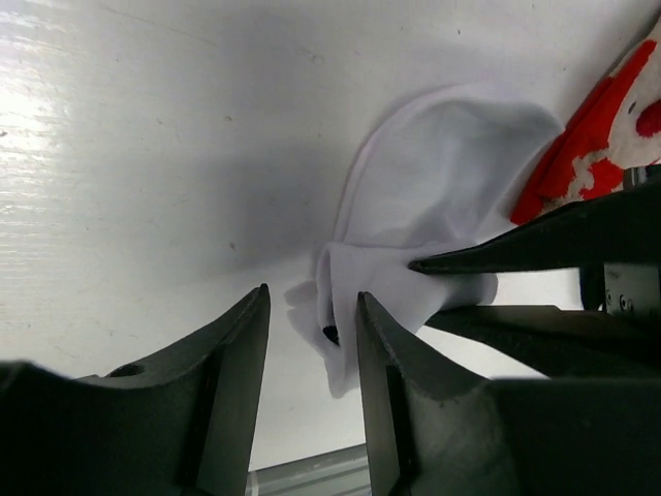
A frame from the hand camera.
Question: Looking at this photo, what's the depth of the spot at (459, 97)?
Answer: 0.168 metres

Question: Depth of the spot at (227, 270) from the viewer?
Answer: 0.170 metres

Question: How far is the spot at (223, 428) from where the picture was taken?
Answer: 0.086 metres

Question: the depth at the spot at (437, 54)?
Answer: 0.155 metres

